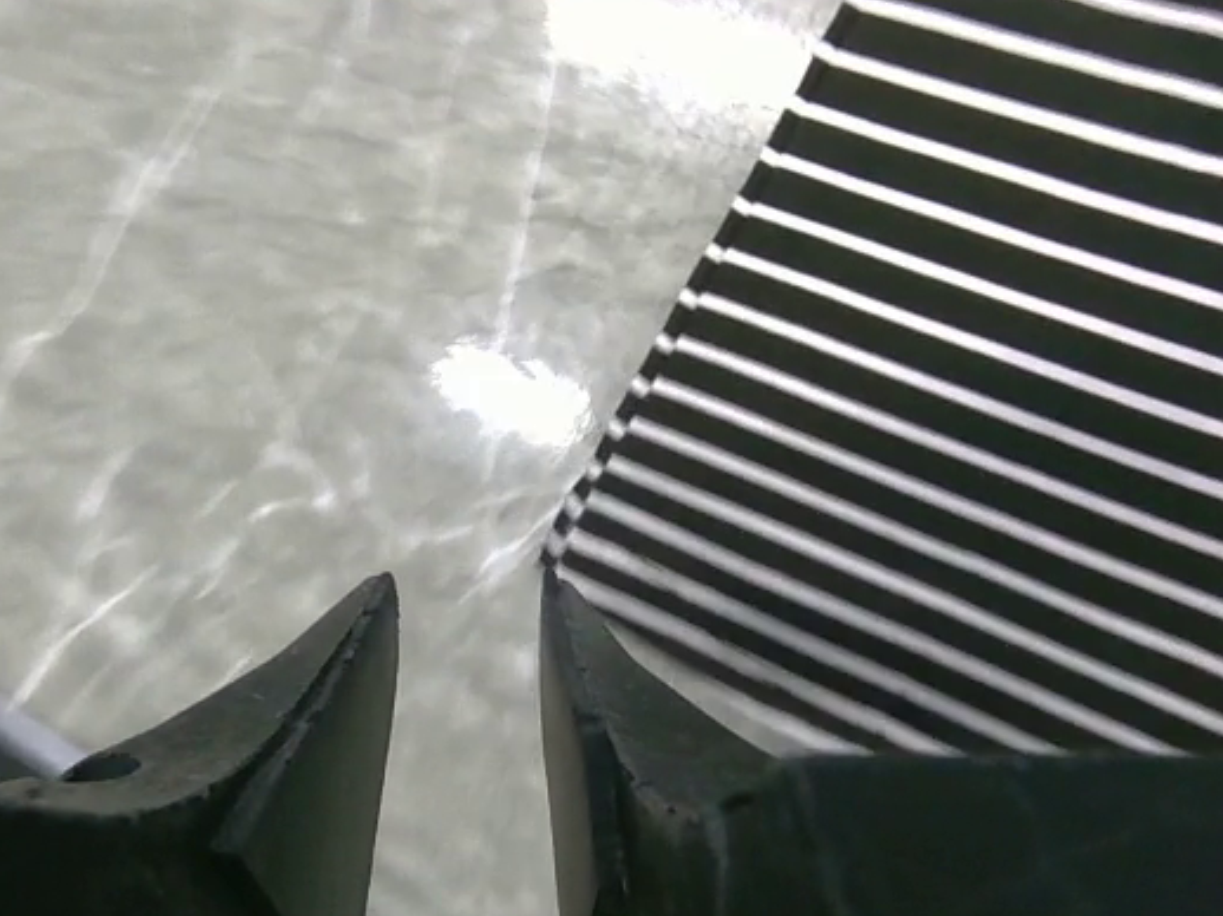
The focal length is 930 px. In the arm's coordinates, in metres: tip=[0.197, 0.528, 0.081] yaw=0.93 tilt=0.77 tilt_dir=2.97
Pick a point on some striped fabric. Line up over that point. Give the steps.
Striped fabric: at (907, 487)
Spot straight below the gripper: (594, 518)
Error right in the image ≈ 0.063 m
Error up in the image ≈ 0.012 m
Image right, in the arm's axes = (cos(yaw), sin(yaw)) = (cos(0.93), sin(0.93)) = (0.598, 0.802)
Image up, in the arm's axes = (-sin(yaw), cos(yaw)) = (-0.802, 0.598)
Move = error right × image right + error up × image up = 0.063 × (0.598, 0.802) + 0.012 × (-0.802, 0.598) = (0.028, 0.058) m
Target = tip + move = (0.197, 0.528) + (0.028, 0.058) = (0.225, 0.586) m
Length of the move = √(0.028² + 0.058²) = 0.064 m
Lined up before the move (within 0.02 m)? 0.064 ≥ 0.02, so no
